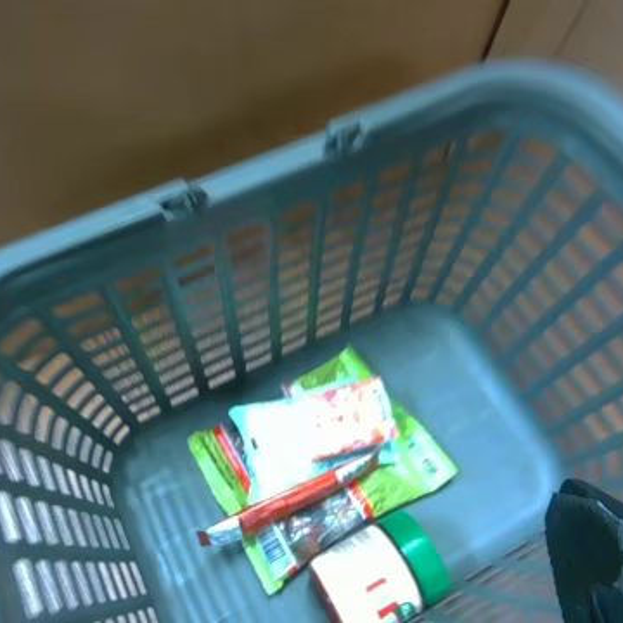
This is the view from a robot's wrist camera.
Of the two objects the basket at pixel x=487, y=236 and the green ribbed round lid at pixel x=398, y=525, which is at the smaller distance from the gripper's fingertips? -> The green ribbed round lid.
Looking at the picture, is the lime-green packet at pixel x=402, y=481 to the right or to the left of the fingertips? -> Right.
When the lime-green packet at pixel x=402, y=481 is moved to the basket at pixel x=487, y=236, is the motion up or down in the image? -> Up.
